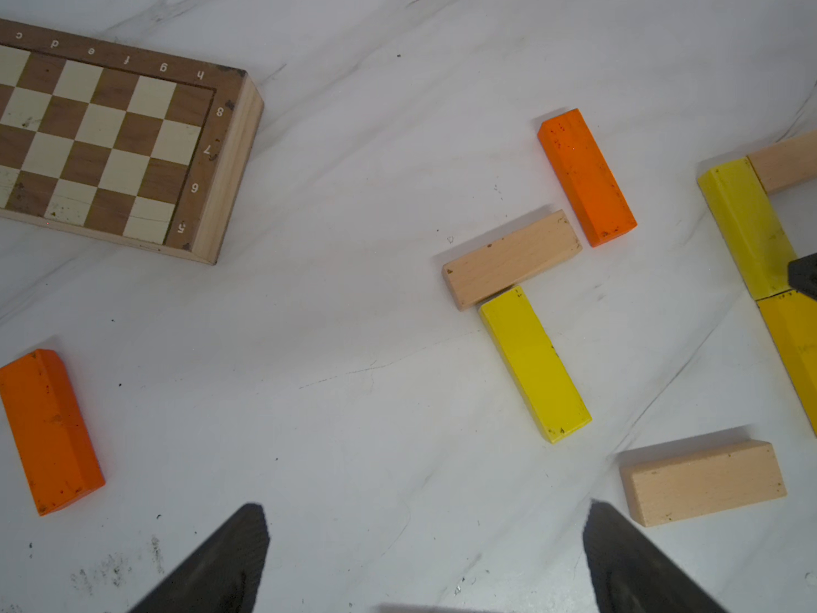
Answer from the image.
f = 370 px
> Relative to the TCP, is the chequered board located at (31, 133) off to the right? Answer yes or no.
no
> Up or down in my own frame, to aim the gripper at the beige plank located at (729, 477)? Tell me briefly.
Go down.
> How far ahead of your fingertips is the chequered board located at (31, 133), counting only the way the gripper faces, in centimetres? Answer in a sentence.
In the pointing direction, the distance still to close between the jaws and the chequered board located at (31, 133) is 19.8 centimetres.
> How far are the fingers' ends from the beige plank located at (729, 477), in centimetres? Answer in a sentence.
The distance from the fingertips to the beige plank located at (729, 477) is 22.1 centimetres.
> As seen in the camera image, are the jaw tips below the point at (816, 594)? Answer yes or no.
No.
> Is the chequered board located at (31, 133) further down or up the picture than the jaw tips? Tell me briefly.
The chequered board located at (31, 133) is further up in the picture.
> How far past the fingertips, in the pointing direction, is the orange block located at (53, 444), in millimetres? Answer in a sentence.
Ignoring sideways offset, the orange block located at (53, 444) is ahead of the fingertips along the tool axis by 101 millimetres.
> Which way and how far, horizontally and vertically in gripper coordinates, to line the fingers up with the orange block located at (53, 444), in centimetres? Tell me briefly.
Shift 22.0 centimetres to the left and 7.5 centimetres down.
